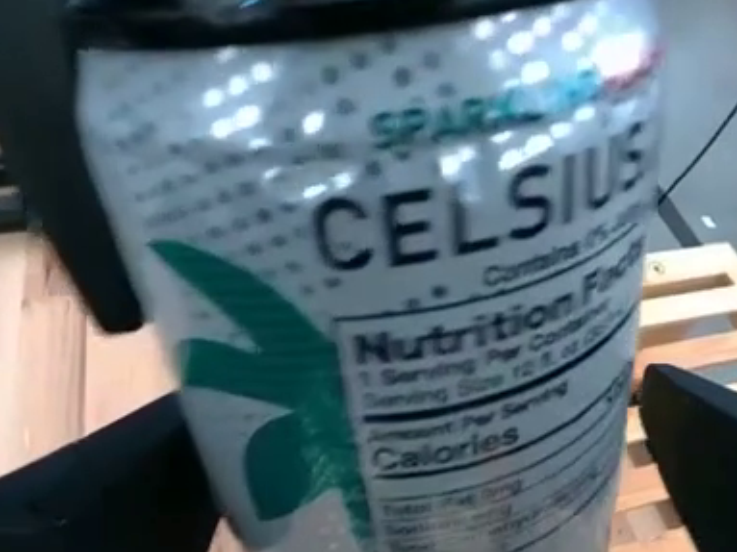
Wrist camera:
For pixel x=730, y=260 and pixel x=537, y=479, which is farther from the camera?
Answer: Pixel x=730, y=260
distance from camera to the can near x=397, y=297?
Answer: Around 5.3 cm
Please tell me the depth of pixel x=339, y=322 as seen from the camera.
Answer: Around 5.4 cm
Give me the range from the camera to pixel x=695, y=408.
Answer: Around 9.0 cm
How far is pixel x=528, y=37 from where the picture was taken?
Answer: Around 4.9 cm
What's the depth of pixel x=720, y=429 in this frame?
Answer: Around 8.4 cm
What's the distance from my viewpoint to pixel x=8, y=141?
Answer: Around 6.0 cm
